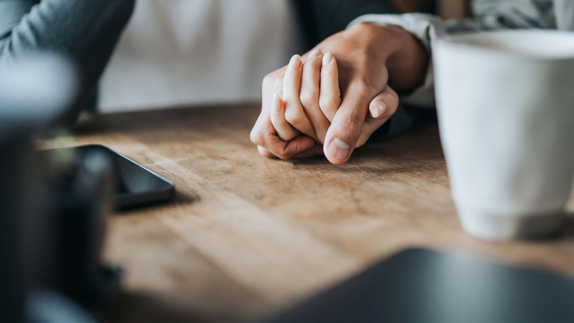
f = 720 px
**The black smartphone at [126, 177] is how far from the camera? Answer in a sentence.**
Seen from the camera, the black smartphone at [126, 177] lies at a depth of 56.2 cm.

